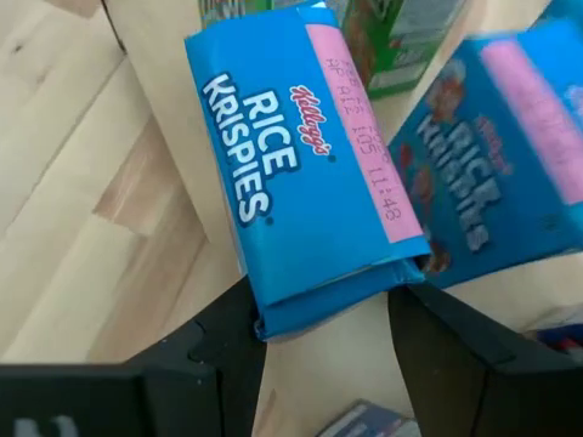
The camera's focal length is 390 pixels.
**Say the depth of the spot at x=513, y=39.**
12.1 cm.

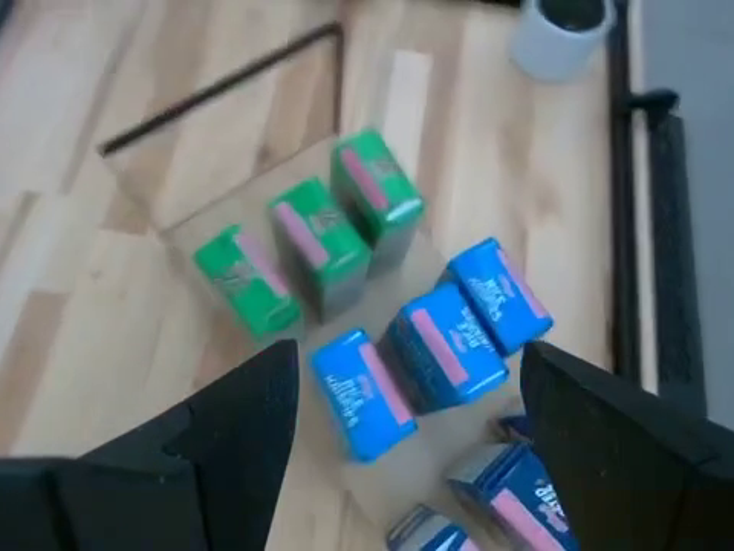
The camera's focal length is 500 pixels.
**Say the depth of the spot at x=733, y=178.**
59.4 cm.

